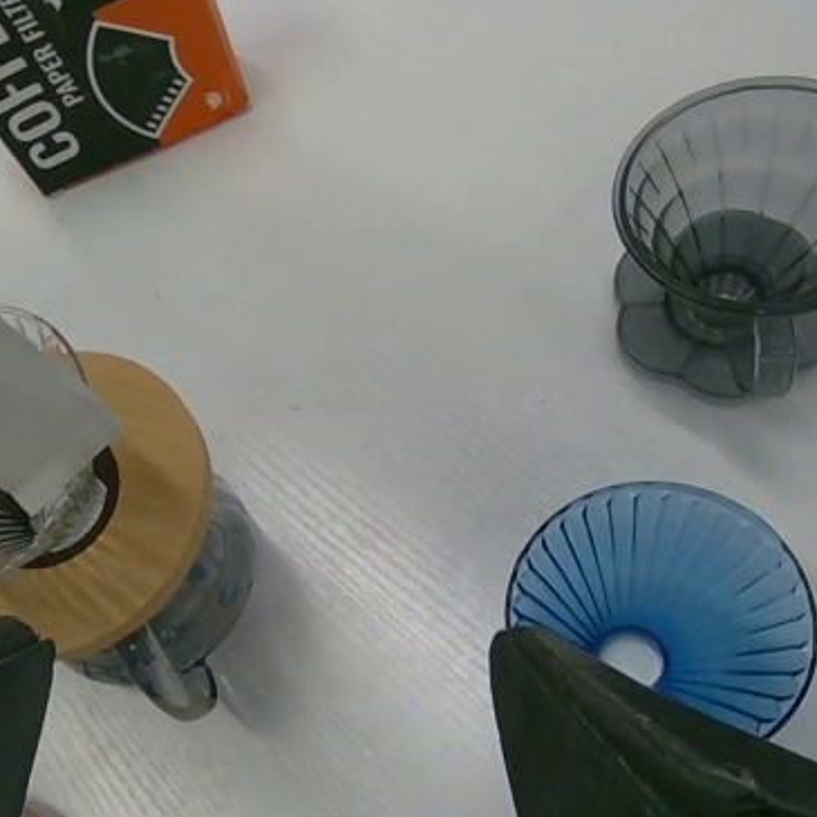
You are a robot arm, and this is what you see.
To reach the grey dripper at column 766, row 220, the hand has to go right.
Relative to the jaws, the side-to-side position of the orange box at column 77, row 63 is 10.4 cm to the left.
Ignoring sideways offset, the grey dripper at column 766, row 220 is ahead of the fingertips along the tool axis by 25.3 cm.
